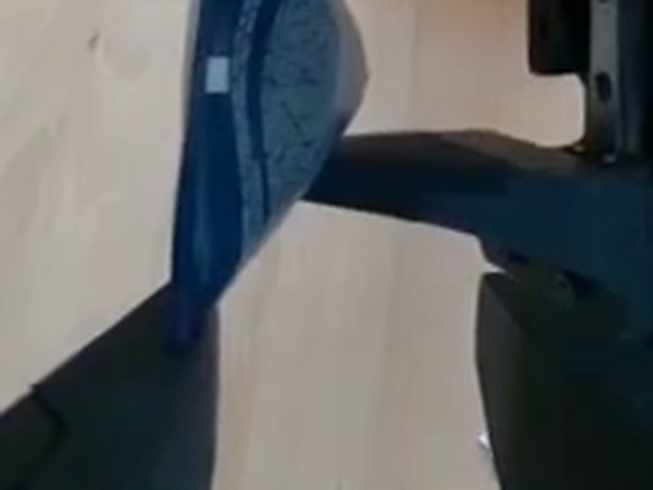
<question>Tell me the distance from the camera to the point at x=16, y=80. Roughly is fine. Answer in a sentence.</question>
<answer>The camera is 36 cm from the point at x=16, y=80.</answer>
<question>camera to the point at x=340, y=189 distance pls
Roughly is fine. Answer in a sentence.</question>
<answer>I'd estimate 17 cm.</answer>
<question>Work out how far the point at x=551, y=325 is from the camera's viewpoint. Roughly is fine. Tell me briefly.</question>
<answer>9 cm from the camera.</answer>
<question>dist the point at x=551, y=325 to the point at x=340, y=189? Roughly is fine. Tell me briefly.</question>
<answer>roughly 8 cm</answer>
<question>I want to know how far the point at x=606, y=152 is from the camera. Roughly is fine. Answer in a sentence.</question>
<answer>That's 20 cm.</answer>
